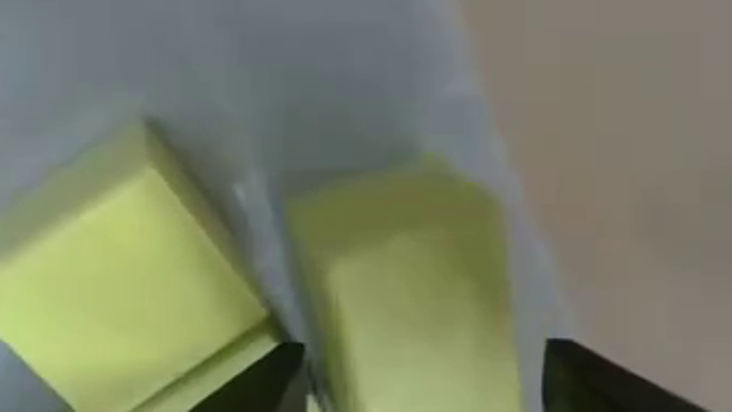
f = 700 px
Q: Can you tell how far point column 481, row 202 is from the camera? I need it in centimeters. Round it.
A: 11
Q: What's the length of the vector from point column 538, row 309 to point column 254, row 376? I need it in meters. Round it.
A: 0.09
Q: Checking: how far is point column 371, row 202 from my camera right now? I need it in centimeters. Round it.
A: 11
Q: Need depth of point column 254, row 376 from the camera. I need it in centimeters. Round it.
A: 9
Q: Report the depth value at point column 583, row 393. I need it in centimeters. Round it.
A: 9
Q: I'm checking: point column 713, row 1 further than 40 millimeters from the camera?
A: Yep.
